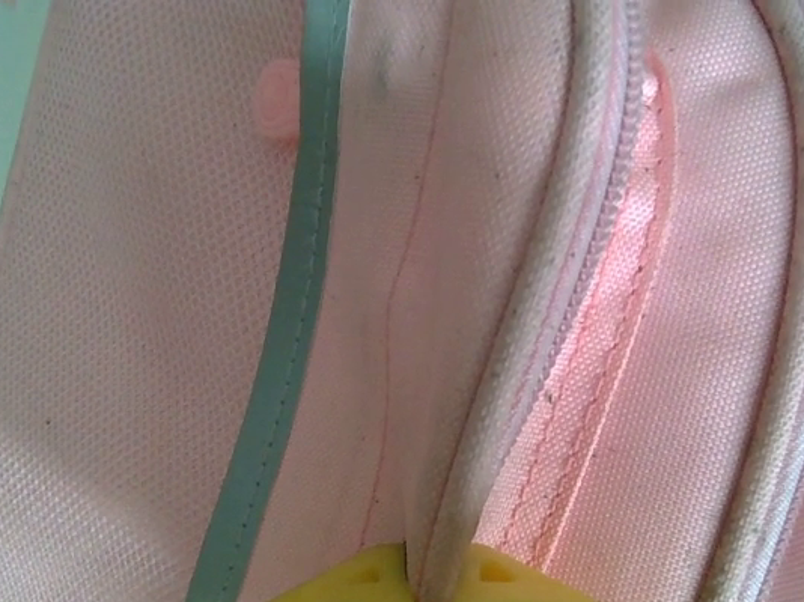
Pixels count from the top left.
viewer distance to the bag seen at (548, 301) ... 7.0 centimetres
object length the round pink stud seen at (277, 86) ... 1.3 centimetres
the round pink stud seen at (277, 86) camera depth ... 10.0 centimetres
